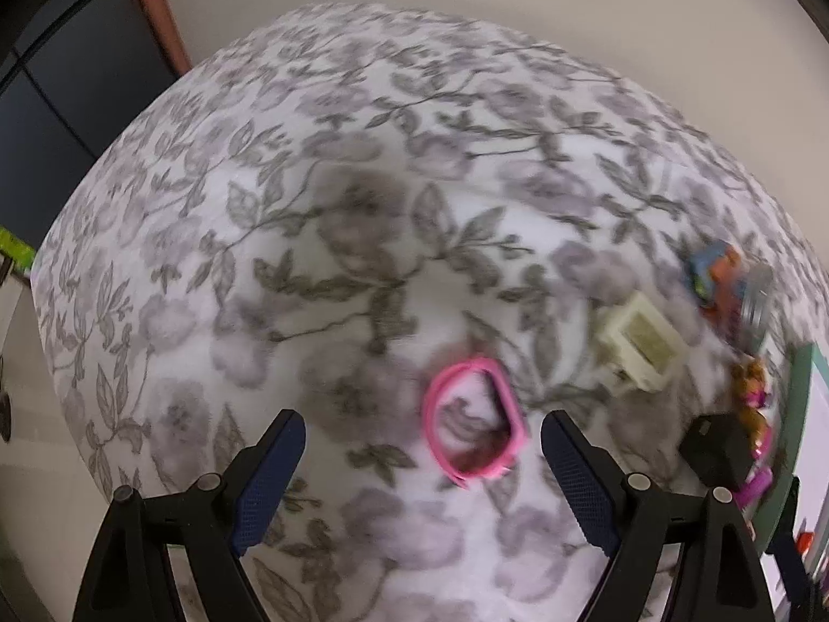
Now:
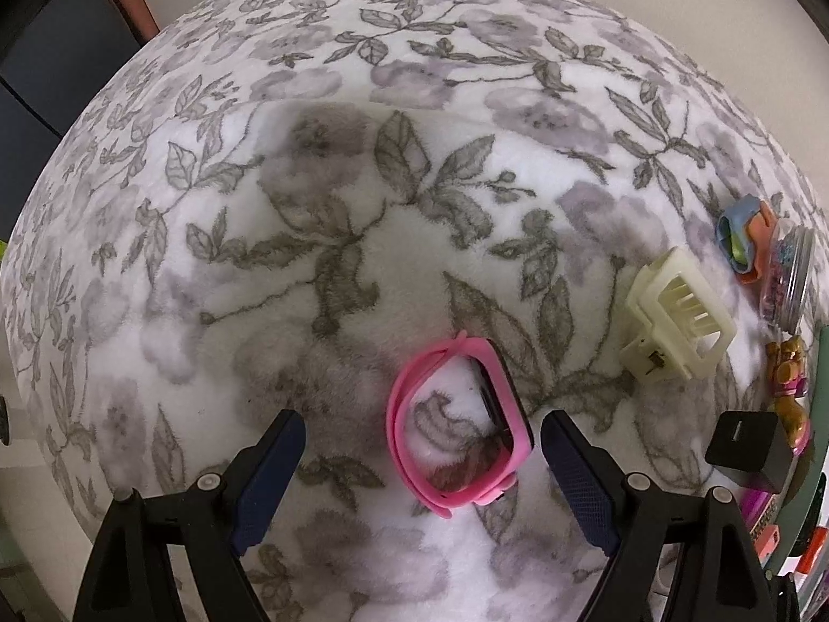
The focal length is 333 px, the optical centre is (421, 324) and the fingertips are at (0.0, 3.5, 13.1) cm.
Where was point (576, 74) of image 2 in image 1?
[572, 144]
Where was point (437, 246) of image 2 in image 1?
[459, 291]
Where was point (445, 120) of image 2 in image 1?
[466, 191]
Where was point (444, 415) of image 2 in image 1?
[464, 414]
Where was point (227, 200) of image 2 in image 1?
[291, 242]
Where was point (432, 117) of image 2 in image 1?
[456, 188]
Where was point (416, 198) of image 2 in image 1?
[444, 254]
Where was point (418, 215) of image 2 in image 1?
[446, 267]
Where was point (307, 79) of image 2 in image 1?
[352, 142]
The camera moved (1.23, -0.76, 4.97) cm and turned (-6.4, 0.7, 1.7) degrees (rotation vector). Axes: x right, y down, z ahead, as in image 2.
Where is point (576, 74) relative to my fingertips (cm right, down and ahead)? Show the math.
Same point in image 1: (572, 144)
Lens distortion: too large to triangulate
Depth ≈ 16.2 cm
Right of the camera ≈ 10.7 cm
Down from the camera ≈ -17.2 cm
From the fingertips = (right, down, depth) − fingertips = (10.7, -17.2, 16.2) − (0.0, 3.5, 13.1) = (10.7, -20.7, 3.1) cm
Is that point where the fingertips would close? no
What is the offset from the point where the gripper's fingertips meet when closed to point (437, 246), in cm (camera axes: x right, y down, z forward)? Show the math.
Same point in image 1: (459, 291)
Lens distortion: small
With the camera's turn undone = (459, 291) rotated by (6.4, -0.7, -1.7) degrees = (454, 252)
Disparity in x = 454 − 437 = 17 px
Pixels from centre = 454 − 421 = 33 px
Depth = (focal length × move right − pixels from centre × move ahead) ÷ disparity = (333 × 1.23 − 33 × 4.97) ÷ 17 = (409.59 − 164.01) ÷ 17 = 245.58 ÷ 17 = 14.4 cm
Right of the camera = (x − centre x) × depth ÷ focal length = (437 − 421) × 14.4 ÷ 333 = 0.7 cm
Down from the camera = (y − centre y) × depth ÷ focal length = (246 − 324) × 14.4 ÷ 333 = -3.4 cm
From the fingertips = (right, down, depth) − fingertips = (0.7, -3.4, 14.4) − (0.0, 3.5, 13.1) = (0.7, -6.9, 1.3) cm
Is that point where the fingertips would close? no
